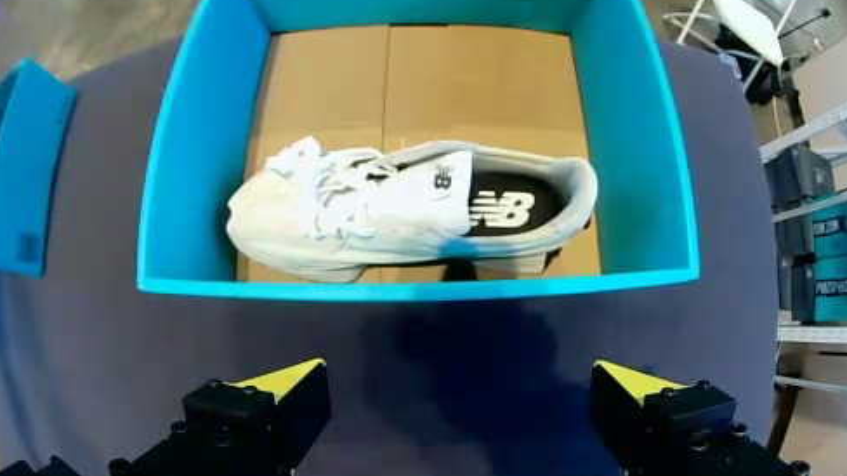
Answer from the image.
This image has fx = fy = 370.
For a two-finger grasp, how wide is the shoe located at column 320, row 216 in millimetres? Leave out the unit.
76
Which has the lower depth value, the tongue located at column 424, row 193 or the black insole located at column 509, row 205?
tongue
Estimate, in the real 3D scene, the distance from the tongue located at column 424, row 193 to the black insole located at column 509, row 205. [millimetres] Leave out the unit.
93
